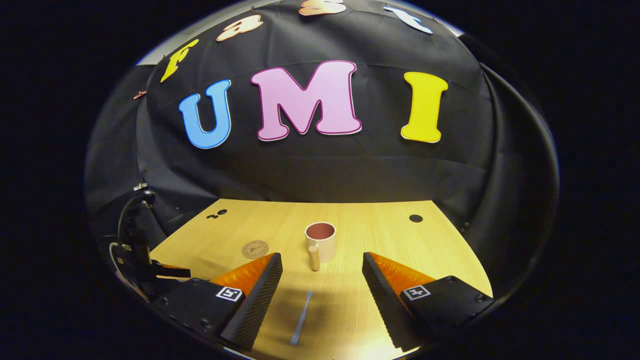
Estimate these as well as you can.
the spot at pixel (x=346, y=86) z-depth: 41.2 cm
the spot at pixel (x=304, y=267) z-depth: 35.6 cm
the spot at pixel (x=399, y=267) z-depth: 10.1 cm
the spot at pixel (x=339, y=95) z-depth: 42.9 cm
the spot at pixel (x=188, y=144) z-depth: 53.4 cm
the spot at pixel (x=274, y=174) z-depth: 61.5 cm
